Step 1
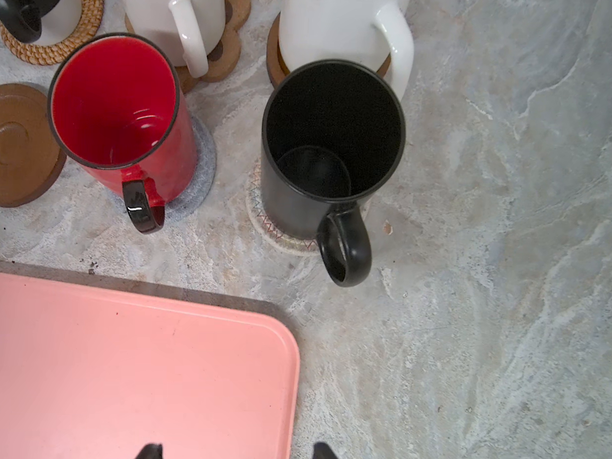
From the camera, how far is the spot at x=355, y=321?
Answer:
287 millimetres
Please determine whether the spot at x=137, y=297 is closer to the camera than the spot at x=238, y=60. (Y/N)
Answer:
Y
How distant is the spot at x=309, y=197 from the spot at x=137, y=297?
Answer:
171 millimetres
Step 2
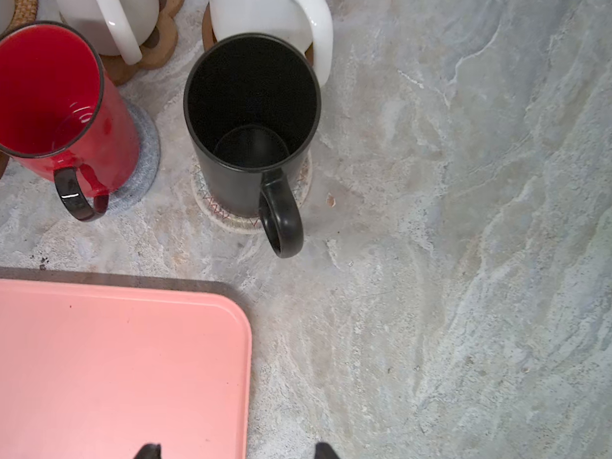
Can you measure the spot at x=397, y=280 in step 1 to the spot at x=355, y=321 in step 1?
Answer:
48 millimetres
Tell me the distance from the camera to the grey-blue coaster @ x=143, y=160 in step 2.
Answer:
281 millimetres
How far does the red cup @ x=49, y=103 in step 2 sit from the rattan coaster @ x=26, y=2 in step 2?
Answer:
137 millimetres
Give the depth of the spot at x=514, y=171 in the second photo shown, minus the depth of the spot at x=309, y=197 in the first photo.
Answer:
144 millimetres
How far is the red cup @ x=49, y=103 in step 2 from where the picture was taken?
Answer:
246 millimetres
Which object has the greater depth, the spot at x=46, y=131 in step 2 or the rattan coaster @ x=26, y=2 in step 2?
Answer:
the rattan coaster @ x=26, y=2 in step 2
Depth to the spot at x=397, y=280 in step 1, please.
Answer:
300 millimetres
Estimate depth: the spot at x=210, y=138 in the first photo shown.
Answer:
300 millimetres
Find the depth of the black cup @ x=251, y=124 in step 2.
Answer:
294 millimetres
